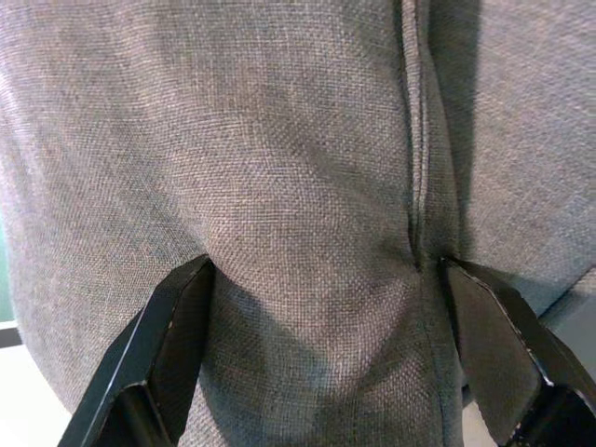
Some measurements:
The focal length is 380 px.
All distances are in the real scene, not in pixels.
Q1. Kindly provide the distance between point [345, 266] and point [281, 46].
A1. It's about 0.050 m.

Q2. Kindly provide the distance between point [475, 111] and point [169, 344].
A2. It's about 0.086 m.

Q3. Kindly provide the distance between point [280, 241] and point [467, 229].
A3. It's about 0.056 m.

